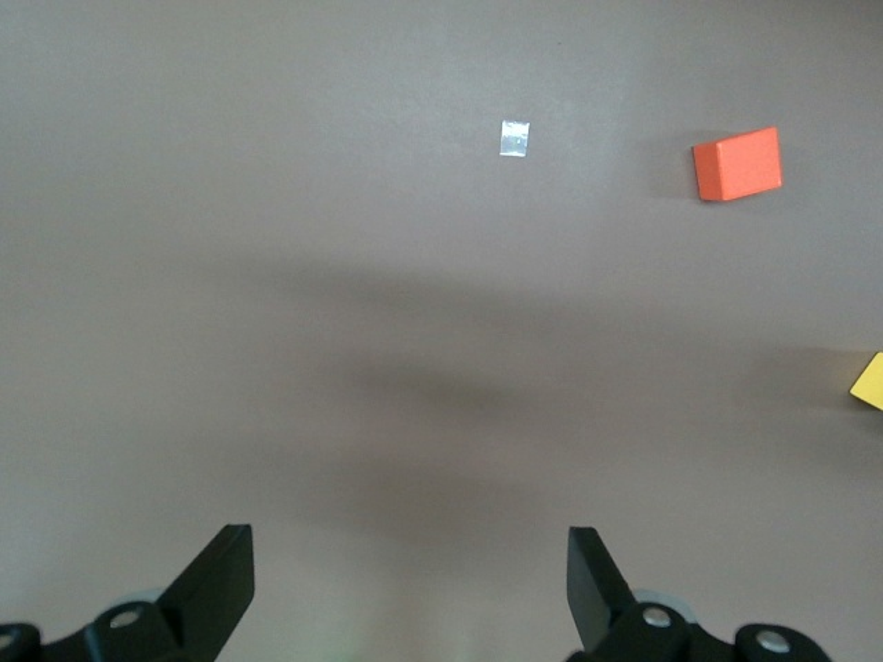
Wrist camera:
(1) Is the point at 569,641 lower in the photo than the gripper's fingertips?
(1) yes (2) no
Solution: (1)
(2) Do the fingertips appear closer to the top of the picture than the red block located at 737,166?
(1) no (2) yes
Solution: (1)
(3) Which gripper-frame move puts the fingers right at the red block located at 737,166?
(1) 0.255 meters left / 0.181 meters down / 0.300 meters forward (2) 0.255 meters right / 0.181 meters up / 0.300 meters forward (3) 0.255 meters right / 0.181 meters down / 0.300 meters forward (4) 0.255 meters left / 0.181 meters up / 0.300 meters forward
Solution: (2)
